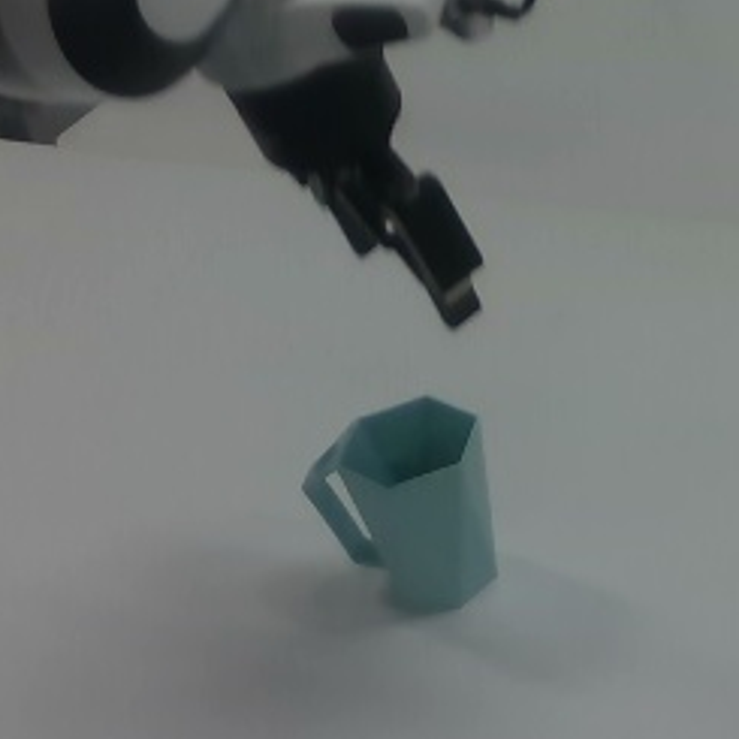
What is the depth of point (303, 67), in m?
0.817
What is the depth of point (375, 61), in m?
0.857
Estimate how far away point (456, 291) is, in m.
0.912
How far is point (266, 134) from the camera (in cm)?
85.4
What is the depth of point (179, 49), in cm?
71.6
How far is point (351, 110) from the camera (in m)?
0.848
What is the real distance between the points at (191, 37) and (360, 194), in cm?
18.3
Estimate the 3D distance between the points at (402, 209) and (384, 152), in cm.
3.5
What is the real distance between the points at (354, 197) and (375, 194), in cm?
2.0
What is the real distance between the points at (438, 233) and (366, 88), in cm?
7.6
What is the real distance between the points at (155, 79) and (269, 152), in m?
0.147
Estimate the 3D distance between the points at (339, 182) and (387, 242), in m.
0.037
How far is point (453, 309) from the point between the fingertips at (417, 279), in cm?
5.9
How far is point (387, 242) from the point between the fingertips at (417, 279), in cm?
7.8
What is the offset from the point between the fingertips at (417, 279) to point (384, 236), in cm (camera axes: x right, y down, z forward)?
-0.8, -1.9, -7.6
